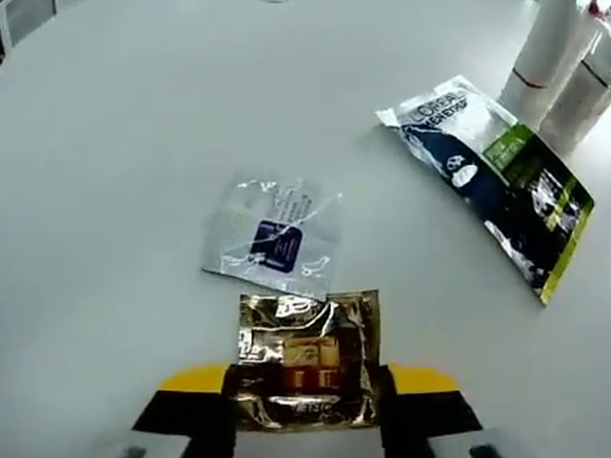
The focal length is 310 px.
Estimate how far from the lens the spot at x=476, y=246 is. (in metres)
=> Close to 0.148 metres.
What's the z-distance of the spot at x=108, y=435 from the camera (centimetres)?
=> Looks like 10.2 centimetres.
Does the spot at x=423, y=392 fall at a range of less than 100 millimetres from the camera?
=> Yep.
